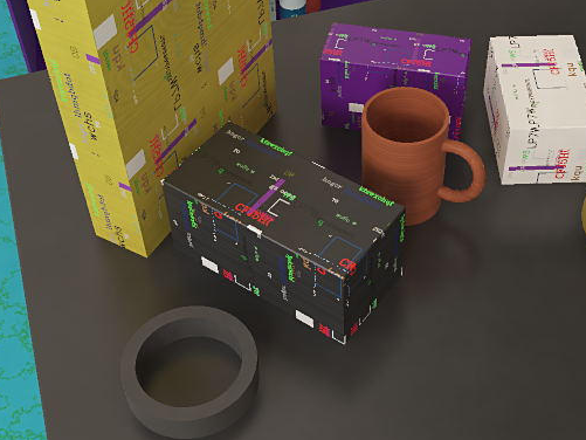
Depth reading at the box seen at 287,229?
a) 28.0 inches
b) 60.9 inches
a) 28.0 inches
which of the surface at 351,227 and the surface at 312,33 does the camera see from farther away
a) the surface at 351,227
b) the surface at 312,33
b) the surface at 312,33
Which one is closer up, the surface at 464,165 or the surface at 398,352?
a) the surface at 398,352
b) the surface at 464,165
a) the surface at 398,352
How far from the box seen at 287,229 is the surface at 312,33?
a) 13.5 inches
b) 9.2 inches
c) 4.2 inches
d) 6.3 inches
a) 13.5 inches
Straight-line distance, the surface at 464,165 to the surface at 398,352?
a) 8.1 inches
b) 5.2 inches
a) 8.1 inches
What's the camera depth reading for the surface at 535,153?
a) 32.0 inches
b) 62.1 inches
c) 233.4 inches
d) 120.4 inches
a) 32.0 inches
